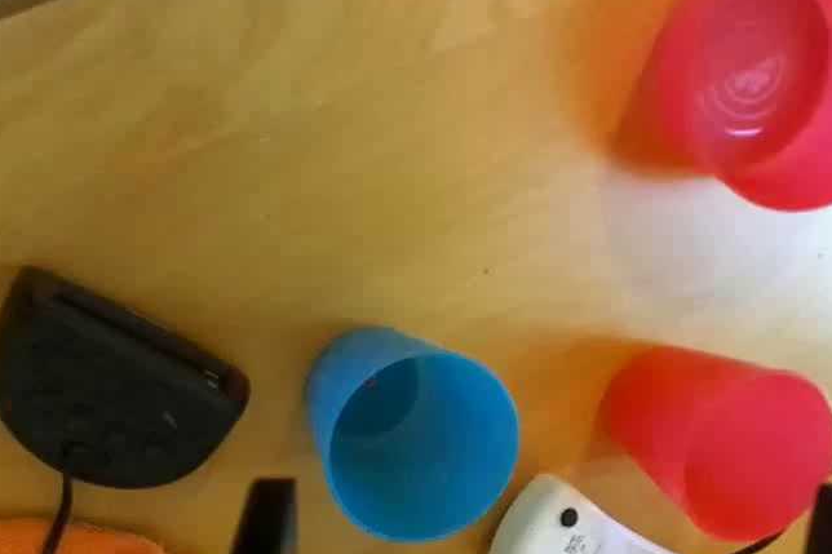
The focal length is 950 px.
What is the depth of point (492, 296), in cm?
43.5
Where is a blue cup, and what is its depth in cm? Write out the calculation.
Location: (411, 412)
Edge pixels: (369, 531), (440, 348)
Span in pixels = sqrt((440 - 369)^2 + (531 - 348)^2) = 196 px
Real span ≈ 8.5 cm
Depth = focal length * real span / span in pixels = 950 * 8.5 / 196 = 41.2 cm
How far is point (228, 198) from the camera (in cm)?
38.9
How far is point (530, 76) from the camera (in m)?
0.407
